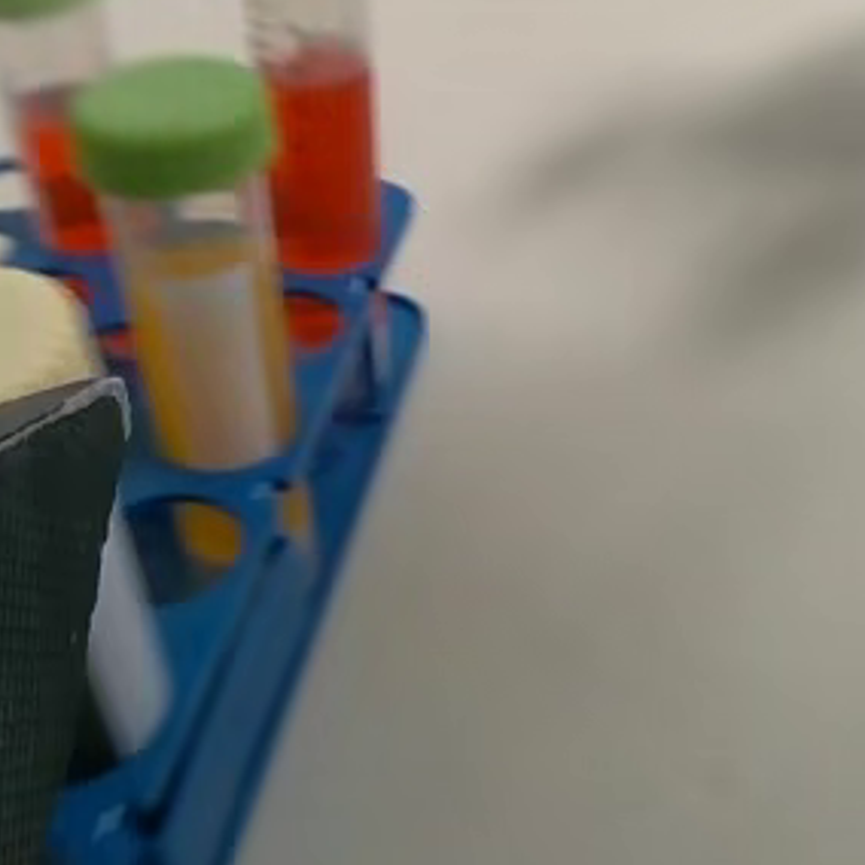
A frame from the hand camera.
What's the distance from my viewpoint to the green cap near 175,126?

Approximately 18.5 centimeters.

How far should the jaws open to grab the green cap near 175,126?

Approximately 3.0 centimeters.

